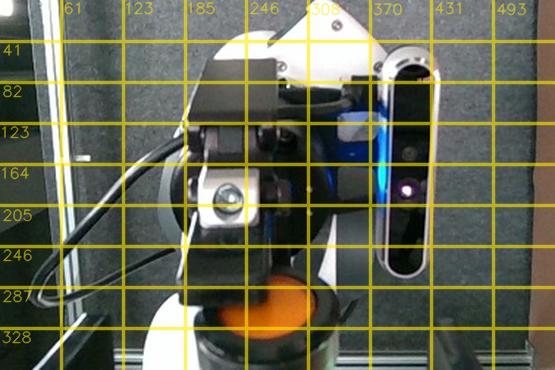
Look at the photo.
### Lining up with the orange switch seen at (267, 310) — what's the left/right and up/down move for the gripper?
0.1 centimeters to the left / 1.2 centimeters up

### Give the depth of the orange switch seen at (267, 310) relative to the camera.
15.2 centimeters

